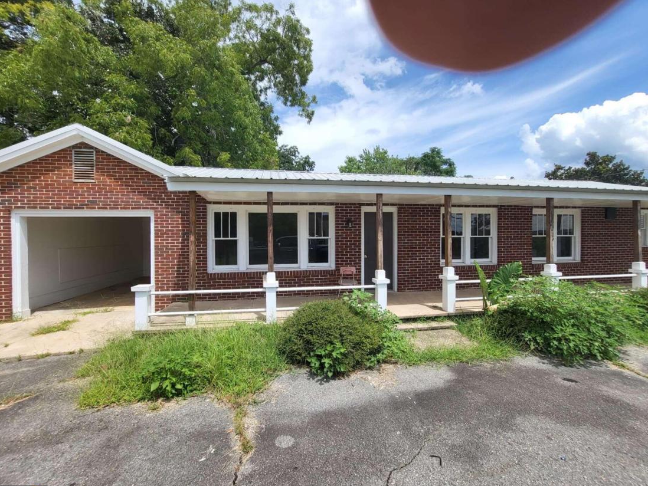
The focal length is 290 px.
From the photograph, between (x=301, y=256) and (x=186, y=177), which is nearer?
(x=186, y=177)

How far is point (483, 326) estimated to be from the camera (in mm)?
5518

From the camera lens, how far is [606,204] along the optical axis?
9.00 metres

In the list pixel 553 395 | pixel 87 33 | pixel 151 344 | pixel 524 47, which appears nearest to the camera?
pixel 553 395

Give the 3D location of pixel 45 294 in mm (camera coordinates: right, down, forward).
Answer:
(-7308, 1358, 7644)

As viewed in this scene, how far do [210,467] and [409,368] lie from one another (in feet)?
9.37

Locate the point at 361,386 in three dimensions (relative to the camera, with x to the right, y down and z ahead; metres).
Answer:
(0.48, 1.85, 3.76)

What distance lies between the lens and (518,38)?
5256 millimetres

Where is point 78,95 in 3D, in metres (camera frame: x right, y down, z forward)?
(-8.98, -5.39, 10.78)

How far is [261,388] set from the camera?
3.64 m

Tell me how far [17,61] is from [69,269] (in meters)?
7.03

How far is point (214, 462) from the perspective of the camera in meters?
2.48

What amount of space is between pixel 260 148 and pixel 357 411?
13539 mm

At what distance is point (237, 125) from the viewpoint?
13.4m

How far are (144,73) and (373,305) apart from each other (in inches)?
501

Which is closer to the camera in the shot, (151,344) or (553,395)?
(553,395)

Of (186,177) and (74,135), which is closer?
(186,177)

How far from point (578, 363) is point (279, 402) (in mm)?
4445

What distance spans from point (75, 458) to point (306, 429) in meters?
2.03

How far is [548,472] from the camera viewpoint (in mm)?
2343

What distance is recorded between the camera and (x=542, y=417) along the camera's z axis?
3.08 meters

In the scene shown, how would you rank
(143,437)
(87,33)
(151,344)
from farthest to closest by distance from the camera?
(87,33) > (151,344) > (143,437)

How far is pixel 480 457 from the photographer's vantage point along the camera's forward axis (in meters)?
2.51
